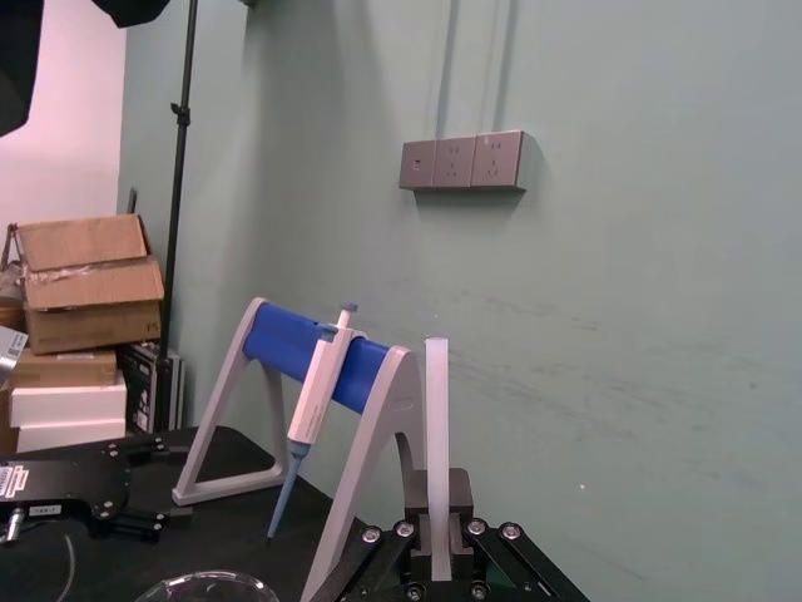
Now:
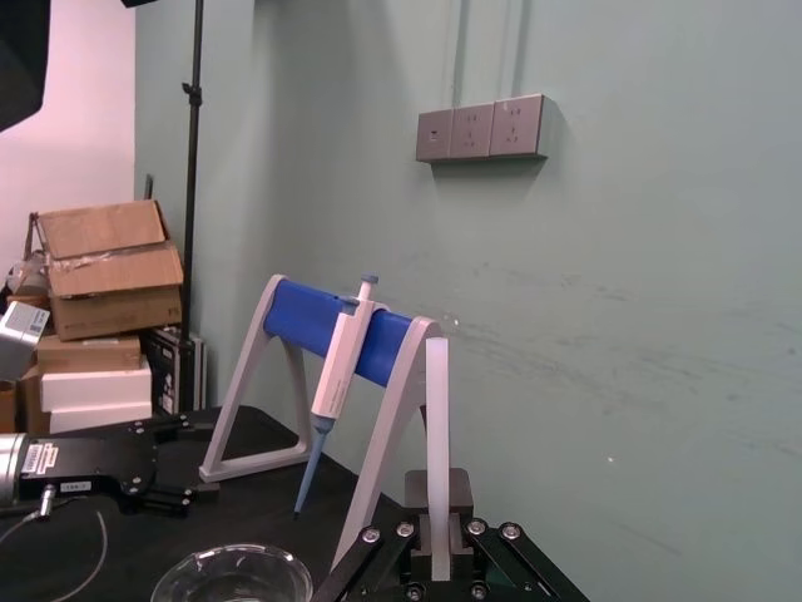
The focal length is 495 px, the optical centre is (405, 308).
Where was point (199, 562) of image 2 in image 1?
[169, 589]
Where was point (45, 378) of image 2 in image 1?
[15, 392]
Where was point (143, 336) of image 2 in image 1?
[120, 351]
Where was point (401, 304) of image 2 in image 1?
[381, 328]
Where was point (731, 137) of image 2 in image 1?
[697, 179]
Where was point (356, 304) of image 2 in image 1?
[335, 331]
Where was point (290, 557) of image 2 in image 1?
[260, 585]
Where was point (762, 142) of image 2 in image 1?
[725, 185]
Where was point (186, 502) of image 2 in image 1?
[157, 527]
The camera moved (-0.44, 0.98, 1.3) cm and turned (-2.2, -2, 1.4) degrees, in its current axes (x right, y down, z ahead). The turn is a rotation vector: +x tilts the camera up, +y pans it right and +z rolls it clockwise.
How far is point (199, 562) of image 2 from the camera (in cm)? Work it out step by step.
Same point in image 1: (169, 589)
Lens distortion: small
Without the rotation = (169, 589) rotated by (2.2, 2, -1.4) degrees = (201, 566)
Disparity in y = 566 - 562 = 4 px, too small to triangulate
Depth ~ 33.2 cm
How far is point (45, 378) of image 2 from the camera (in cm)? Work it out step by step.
Same point in image 1: (15, 392)
Lens distortion: small
Without the rotation = (15, 392) rotated by (2.2, 2, -1.4) degrees = (46, 380)
Disparity in y = 380 - 378 = 2 px, too small to triangulate
Depth ~ 152.5 cm
